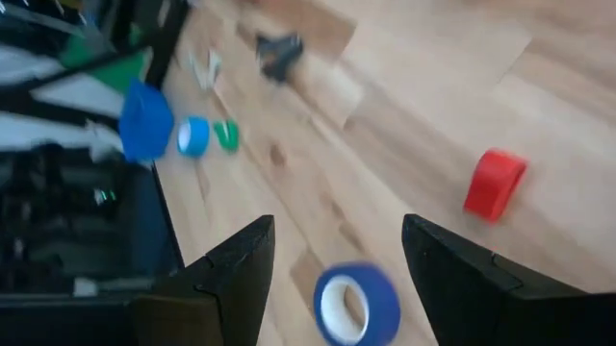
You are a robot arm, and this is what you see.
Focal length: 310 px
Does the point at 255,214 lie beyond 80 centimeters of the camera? No.
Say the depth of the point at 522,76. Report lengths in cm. 17.9 centimeters.
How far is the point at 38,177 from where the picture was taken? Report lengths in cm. 71.0 centimeters.
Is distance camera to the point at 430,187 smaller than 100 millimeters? No.
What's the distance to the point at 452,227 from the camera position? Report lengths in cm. 19.7 centimeters.
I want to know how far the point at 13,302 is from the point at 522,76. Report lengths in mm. 223 millimeters.
